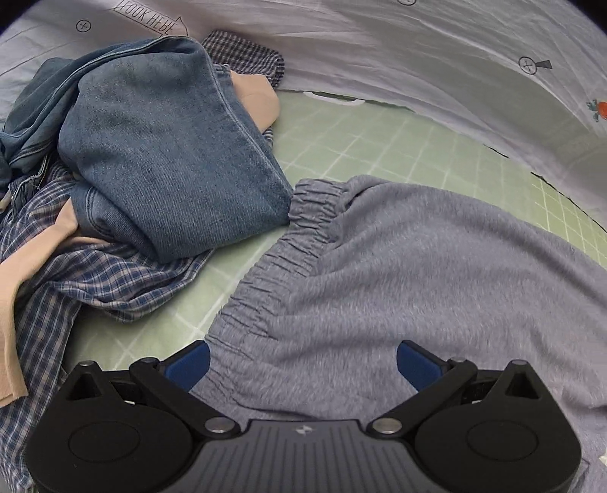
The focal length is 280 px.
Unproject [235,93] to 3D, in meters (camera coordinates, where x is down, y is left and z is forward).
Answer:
(-0.209, 0.076, 0.269)

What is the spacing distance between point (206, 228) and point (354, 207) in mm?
112

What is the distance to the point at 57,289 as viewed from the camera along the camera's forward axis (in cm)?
14.1

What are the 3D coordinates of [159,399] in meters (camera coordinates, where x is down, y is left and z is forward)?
(0.035, 0.041, 0.068)

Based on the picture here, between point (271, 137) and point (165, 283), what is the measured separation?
195 millimetres

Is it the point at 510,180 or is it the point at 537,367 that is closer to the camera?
the point at 537,367

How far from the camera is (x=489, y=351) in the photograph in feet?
0.535

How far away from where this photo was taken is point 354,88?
1.222ft

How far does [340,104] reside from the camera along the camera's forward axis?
360 mm

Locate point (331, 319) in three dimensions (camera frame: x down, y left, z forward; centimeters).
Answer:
(2.6, -1.8, 17.1)

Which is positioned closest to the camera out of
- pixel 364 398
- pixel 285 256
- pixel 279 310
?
pixel 364 398

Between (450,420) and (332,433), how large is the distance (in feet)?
0.098

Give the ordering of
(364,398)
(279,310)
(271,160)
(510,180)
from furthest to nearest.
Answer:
(510,180) > (271,160) > (279,310) > (364,398)

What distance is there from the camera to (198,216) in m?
0.196

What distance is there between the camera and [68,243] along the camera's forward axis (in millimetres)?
165

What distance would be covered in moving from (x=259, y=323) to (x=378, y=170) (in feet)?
0.678

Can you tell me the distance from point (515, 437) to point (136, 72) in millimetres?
336

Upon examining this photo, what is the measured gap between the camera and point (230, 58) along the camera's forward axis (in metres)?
0.350

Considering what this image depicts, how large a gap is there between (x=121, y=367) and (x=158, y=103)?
0.764 ft

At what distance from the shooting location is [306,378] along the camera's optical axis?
152mm

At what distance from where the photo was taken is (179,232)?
0.623 feet

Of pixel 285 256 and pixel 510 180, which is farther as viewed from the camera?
pixel 510 180

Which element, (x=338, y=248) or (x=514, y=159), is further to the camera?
(x=514, y=159)
